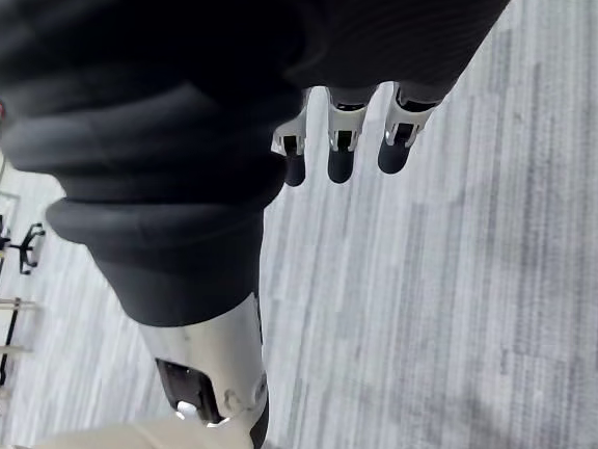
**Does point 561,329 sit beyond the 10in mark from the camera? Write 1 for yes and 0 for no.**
1

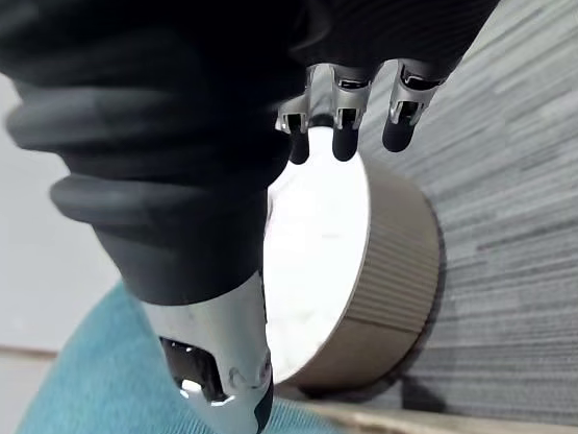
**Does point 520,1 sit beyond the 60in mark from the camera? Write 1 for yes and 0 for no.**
0

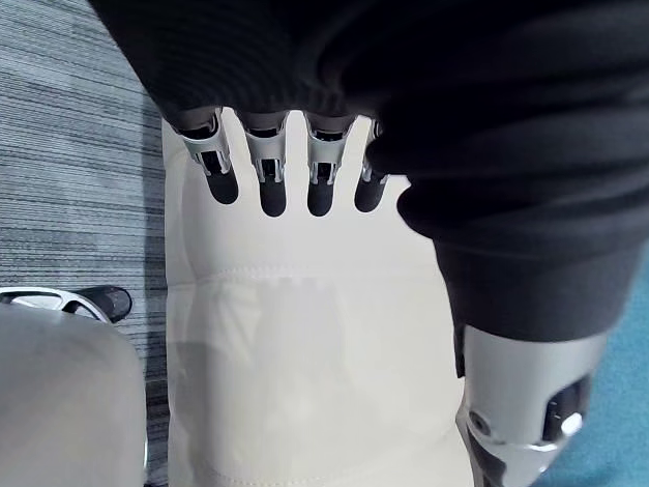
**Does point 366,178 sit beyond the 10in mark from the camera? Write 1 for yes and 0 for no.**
0

